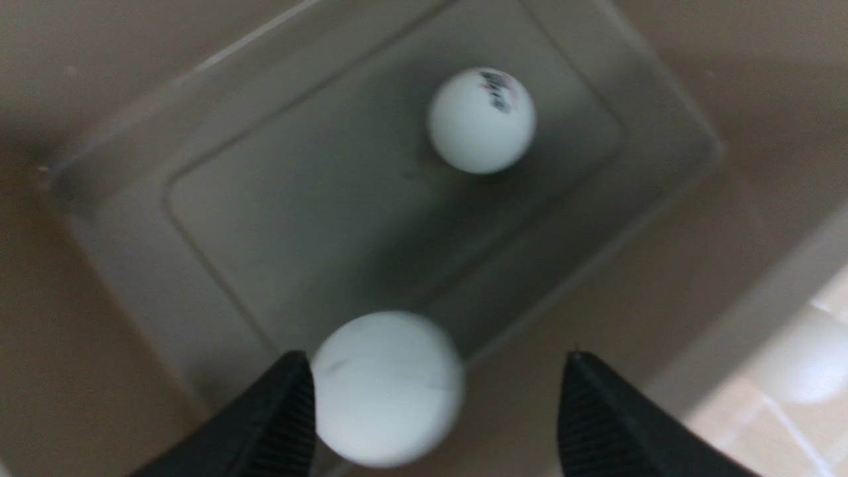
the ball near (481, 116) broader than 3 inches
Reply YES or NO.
NO
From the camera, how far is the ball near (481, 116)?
~0.223 metres
